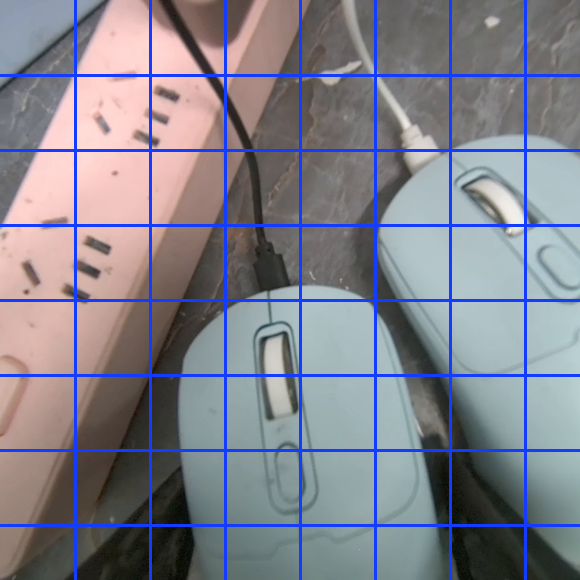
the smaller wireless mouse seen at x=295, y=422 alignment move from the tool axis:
5 millimeters to the left and 34 millimeters up
